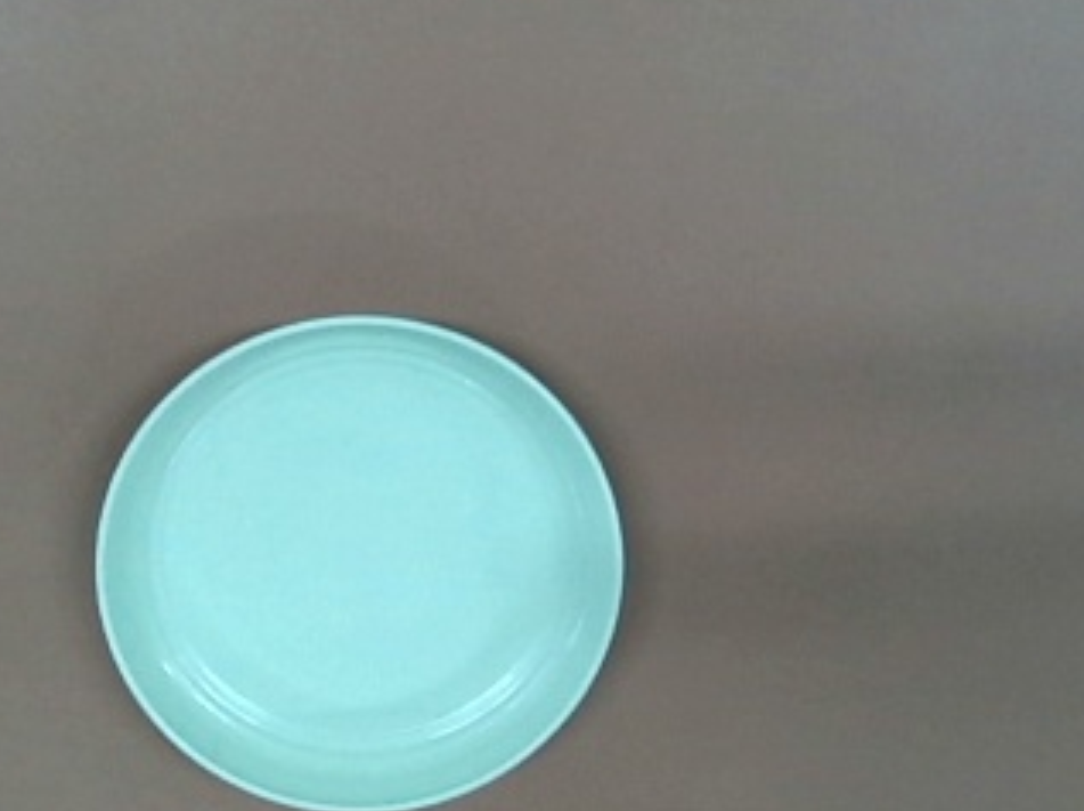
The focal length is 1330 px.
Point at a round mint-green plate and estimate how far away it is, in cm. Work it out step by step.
Location: (357, 542)
Edge pixels: (97, 564), (620, 564)
Span in the image = 620 - 97 = 523 px
Actual span ≈ 19.7 cm
Depth = focal length · actual span / span in the image = 1330 · 19.7 / 523 = 50.1 cm
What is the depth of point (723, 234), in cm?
49.8
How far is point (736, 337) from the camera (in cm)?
50.7
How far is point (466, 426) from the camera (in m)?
0.51
